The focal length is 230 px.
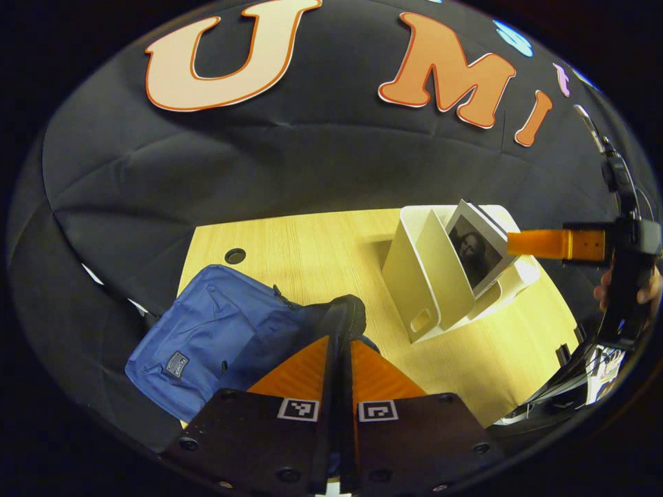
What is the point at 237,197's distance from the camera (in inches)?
21.39

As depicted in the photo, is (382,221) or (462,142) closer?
(462,142)

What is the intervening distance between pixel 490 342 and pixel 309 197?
66.3 centimetres

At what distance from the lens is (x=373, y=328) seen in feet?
1.46

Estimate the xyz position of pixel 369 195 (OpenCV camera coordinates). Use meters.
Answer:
(0.112, -0.182, 0.635)

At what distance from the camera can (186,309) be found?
315 mm

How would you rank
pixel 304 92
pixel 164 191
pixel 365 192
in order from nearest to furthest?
pixel 304 92 < pixel 164 191 < pixel 365 192

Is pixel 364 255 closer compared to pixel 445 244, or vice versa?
pixel 445 244

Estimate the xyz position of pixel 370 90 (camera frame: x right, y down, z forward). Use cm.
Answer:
(7.4, -35.2, 32.1)

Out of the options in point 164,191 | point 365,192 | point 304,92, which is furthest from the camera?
point 365,192

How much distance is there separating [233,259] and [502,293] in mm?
690

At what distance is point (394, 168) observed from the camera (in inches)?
21.63

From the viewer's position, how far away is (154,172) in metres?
0.36

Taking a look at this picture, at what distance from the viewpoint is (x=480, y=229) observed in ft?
1.17

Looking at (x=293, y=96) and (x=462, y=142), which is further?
(x=462, y=142)

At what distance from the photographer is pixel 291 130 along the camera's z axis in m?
0.39

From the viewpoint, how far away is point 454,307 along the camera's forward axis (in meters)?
0.40

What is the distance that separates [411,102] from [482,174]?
1.500 feet

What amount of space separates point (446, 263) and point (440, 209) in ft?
0.46

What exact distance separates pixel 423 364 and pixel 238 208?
25.42 inches

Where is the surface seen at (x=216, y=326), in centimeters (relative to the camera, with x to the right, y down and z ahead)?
(-19.5, 14.8, 31.5)

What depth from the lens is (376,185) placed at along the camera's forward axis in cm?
60.0

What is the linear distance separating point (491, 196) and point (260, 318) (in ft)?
3.29
